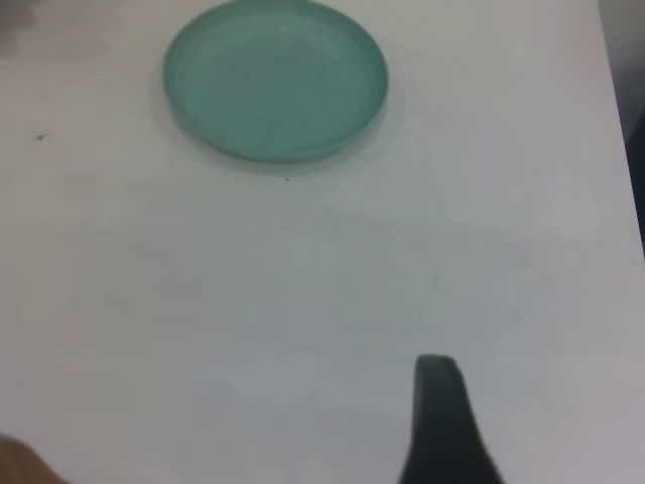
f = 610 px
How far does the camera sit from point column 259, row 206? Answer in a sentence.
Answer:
I'd say 51.1 centimeters.
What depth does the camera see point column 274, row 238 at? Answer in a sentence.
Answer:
Its depth is about 49.7 centimeters.
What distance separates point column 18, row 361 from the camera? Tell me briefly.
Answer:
Somewhere near 43.2 centimeters.
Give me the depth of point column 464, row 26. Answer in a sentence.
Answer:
That's 64.4 centimeters.
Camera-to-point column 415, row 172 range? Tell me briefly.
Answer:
Approximately 54.0 centimeters.
